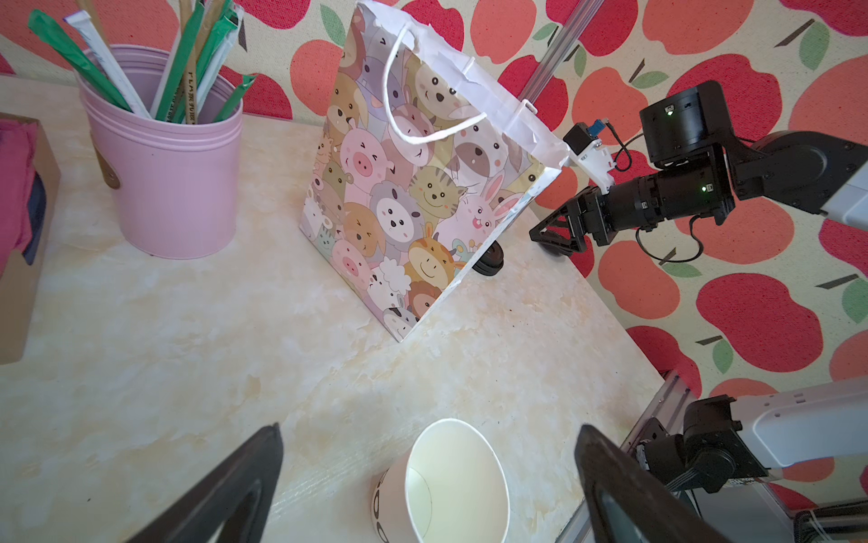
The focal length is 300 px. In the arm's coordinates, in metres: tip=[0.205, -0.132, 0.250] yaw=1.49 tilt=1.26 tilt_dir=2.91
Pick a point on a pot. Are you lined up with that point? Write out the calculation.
Pot: at (174, 188)
Where the gripper would land if it went straight down: (299, 526)
Gap right in the image ~ -0.178 m
Gap up in the image ~ 0.206 m
Image right, in the arm's axes = (cos(yaw), sin(yaw)) = (cos(1.49), sin(1.49)) = (0.081, 0.997)
Image up, in the arm's axes = (-sin(yaw), cos(yaw)) = (-0.997, 0.081)
Move = gap right * image right + gap up * image up = -0.178 * (0.081, 0.997) + 0.206 * (-0.997, 0.081) = (-0.220, -0.161) m
Goal = tip + move = (0.205, -0.132) + (-0.220, -0.161) = (-0.015, -0.293) m
Distance to move = sqrt((-0.220)**2 + (-0.161)**2) = 0.273 m
Lined up (within 0.02 m)? 0.273 >= 0.02, so no
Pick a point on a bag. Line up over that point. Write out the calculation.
Bag: at (398, 198)
Where the gripper would land if it went straight down: (299, 526)
Gap right in the image ~ 0.010 m
Gap up in the image ~ 0.231 m
Image right, in the arm's axes = (cos(yaw), sin(yaw)) = (cos(1.49), sin(1.49)) = (0.081, 0.997)
Image up, in the arm's axes = (-sin(yaw), cos(yaw)) = (-0.997, 0.081)
Move = gap right * image right + gap up * image up = 0.010 * (0.081, 0.997) + 0.231 * (-0.997, 0.081) = (-0.229, 0.029) m
Goal = tip + move = (0.205, -0.132) + (-0.229, 0.029) = (-0.024, -0.103) m
Distance to move = sqrt((-0.229)**2 + 0.029**2) = 0.231 m
Lined up before moving (within 0.02 m)? 0.231 >= 0.02, so no
